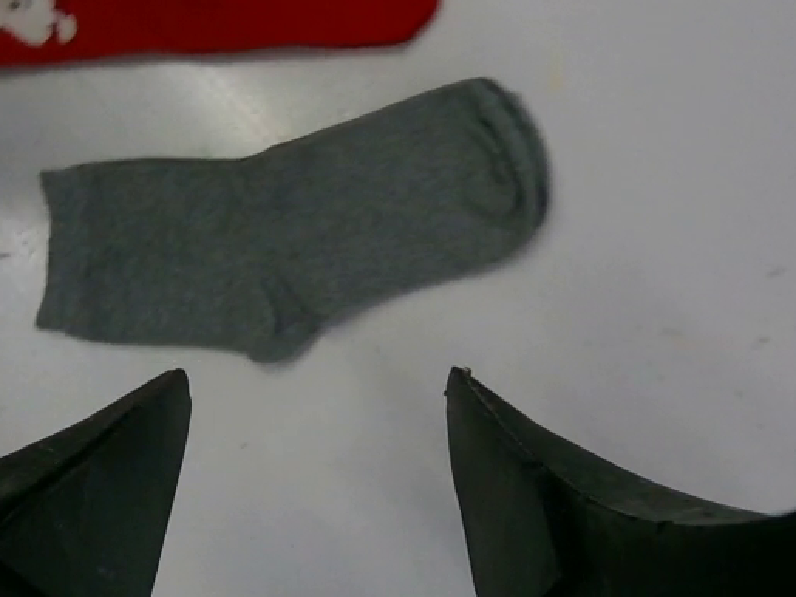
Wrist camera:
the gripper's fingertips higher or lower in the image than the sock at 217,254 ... lower
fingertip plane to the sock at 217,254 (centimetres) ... 12.6
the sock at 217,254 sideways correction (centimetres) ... left: 5.4
